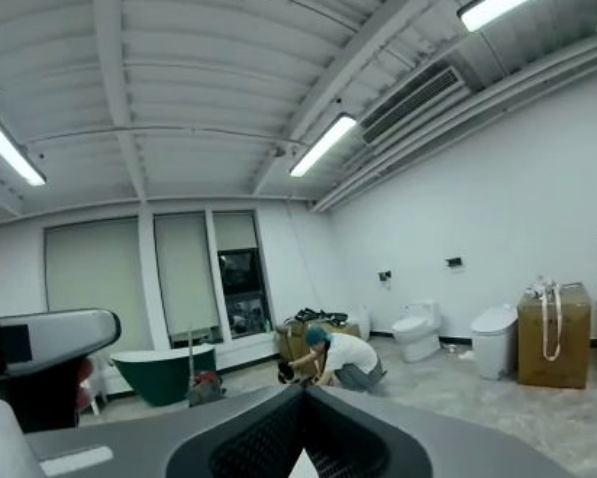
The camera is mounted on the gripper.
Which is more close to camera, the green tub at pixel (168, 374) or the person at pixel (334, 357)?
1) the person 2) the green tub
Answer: 1
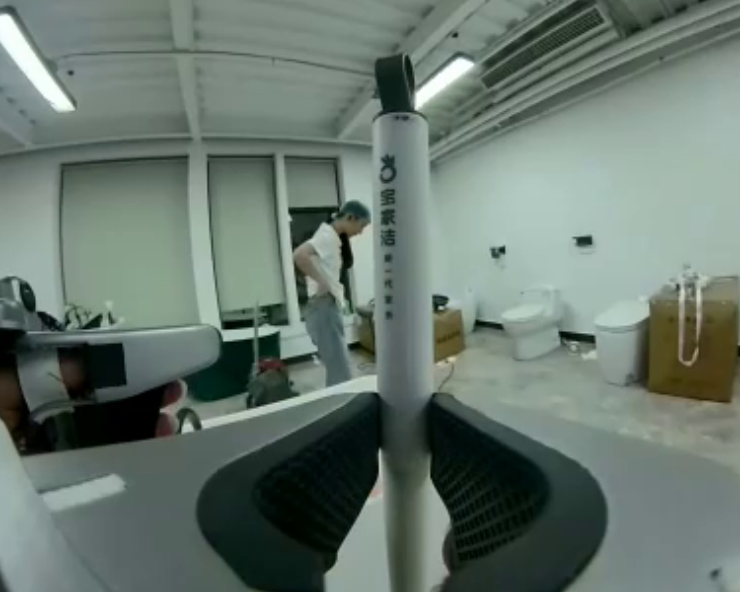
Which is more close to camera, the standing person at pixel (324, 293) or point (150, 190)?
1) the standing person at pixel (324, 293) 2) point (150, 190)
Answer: 1
